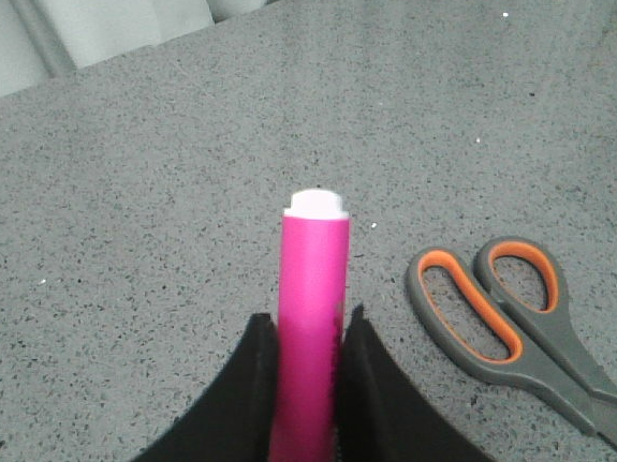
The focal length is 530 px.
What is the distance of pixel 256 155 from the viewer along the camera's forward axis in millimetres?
348

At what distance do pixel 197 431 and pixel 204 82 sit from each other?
1.215 ft

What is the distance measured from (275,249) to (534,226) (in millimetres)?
147

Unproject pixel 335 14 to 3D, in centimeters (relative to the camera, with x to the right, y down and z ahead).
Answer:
(2.5, -20.0, 48.0)

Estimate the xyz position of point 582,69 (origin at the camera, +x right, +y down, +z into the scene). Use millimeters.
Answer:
(210, -124, 403)

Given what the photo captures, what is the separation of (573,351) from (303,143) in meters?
0.203

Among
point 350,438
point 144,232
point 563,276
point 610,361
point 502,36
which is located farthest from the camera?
point 502,36

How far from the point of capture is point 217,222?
0.309 m

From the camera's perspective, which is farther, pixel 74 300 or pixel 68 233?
pixel 68 233

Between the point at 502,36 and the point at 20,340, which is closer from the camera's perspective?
the point at 20,340

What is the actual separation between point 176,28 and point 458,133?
0.260 metres

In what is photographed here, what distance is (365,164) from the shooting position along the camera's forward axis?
0.339 metres

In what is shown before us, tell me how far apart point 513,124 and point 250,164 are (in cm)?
18.1

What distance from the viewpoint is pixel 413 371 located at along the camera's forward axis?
24.4cm

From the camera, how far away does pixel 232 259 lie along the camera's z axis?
0.950 ft

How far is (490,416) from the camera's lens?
22.9 cm

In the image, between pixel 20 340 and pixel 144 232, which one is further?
pixel 144 232

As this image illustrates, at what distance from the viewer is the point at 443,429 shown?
0.248 feet

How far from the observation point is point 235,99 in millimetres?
393

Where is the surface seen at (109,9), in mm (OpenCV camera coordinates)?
(-156, -174, 412)

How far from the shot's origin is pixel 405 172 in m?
0.333

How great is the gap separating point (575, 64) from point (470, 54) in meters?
0.079

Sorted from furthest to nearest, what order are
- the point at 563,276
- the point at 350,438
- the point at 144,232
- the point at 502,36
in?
1. the point at 502,36
2. the point at 144,232
3. the point at 563,276
4. the point at 350,438
